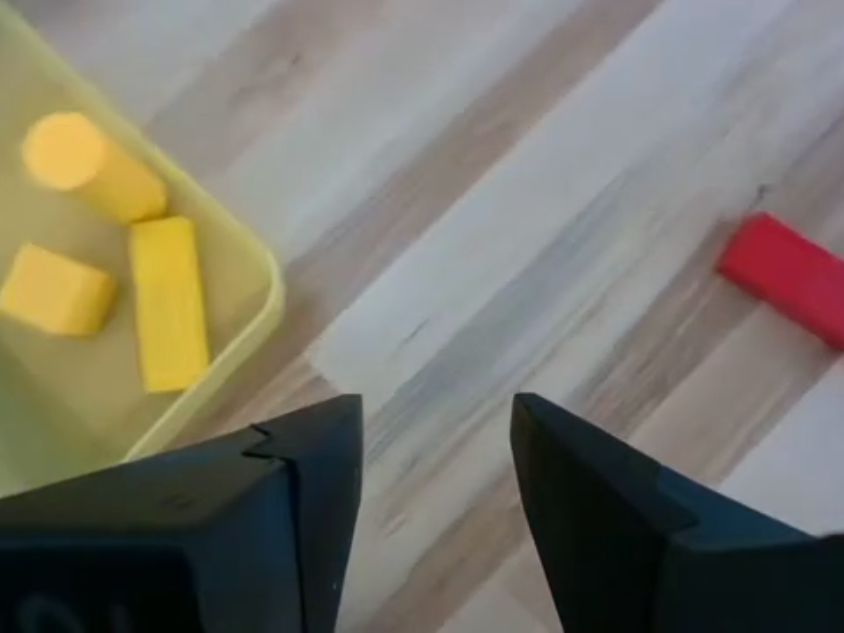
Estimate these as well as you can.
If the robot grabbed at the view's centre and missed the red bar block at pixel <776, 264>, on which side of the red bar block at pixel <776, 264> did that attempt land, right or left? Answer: left
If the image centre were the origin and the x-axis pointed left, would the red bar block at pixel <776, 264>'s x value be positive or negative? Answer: negative
